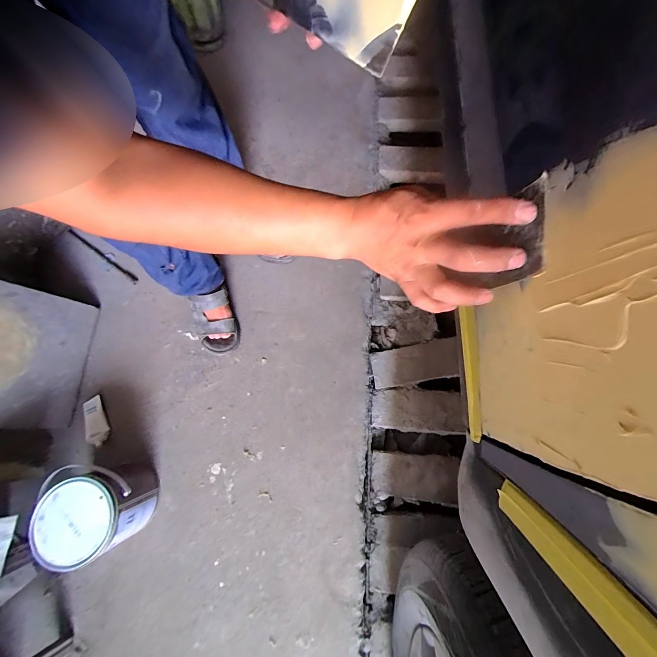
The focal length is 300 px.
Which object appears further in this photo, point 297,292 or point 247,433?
point 297,292

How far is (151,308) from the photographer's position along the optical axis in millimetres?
837

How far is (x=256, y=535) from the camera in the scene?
0.69 m

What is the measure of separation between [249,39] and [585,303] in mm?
1492

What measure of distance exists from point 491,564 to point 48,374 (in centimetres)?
92.1

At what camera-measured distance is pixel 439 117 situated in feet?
3.41

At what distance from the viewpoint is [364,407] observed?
0.77m

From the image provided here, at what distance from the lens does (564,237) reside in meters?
0.21

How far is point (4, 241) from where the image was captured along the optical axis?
784mm

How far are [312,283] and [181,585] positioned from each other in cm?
78.2

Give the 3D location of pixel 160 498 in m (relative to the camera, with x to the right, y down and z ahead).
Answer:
(-0.390, 0.394, 0.700)

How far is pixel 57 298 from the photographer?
75.6 centimetres

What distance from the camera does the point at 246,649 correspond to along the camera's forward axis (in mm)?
636

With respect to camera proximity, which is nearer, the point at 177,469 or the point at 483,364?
the point at 483,364

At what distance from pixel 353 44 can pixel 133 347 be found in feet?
2.72

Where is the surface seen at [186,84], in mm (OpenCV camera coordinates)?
(-260, -447, 556)

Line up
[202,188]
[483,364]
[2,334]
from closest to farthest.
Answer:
1. [202,188]
2. [483,364]
3. [2,334]

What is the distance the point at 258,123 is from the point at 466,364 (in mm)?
1035

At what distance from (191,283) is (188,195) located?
0.53m

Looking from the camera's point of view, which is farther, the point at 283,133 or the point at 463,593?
the point at 283,133

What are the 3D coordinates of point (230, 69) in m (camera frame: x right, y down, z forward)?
(-0.356, -0.942, 1.104)

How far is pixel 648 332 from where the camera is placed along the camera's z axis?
0.494ft

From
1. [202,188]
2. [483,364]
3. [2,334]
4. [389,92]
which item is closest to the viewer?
[202,188]
